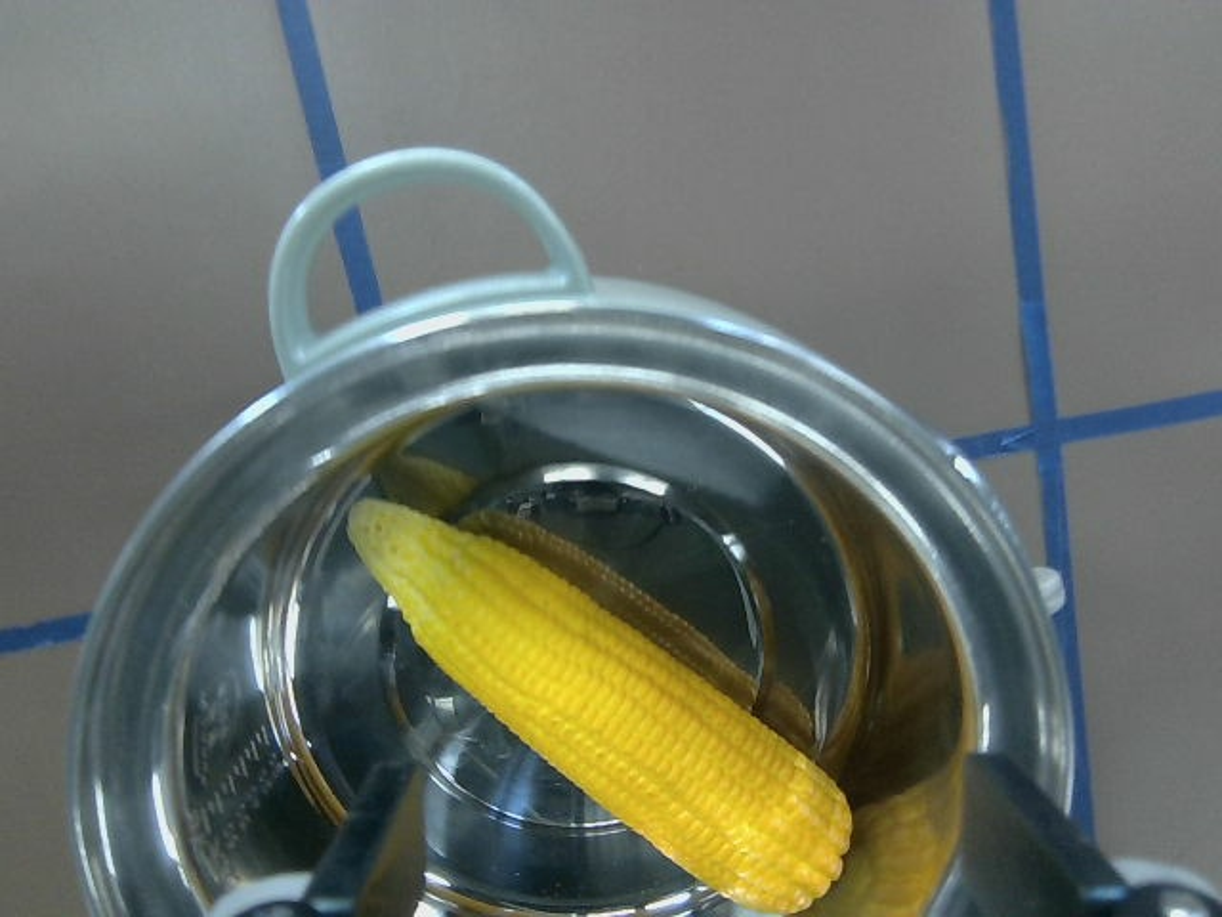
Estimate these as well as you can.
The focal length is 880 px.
What does the corn at column 621, row 717 measure across? Roughly is fine. Answer in a sentence.
Answer: It's about 4 cm across.
How far away does the corn at column 621, row 717 sit from the point where this was shot? Roughly is fine. Answer in a sentence.
Answer: It's 25 cm away.
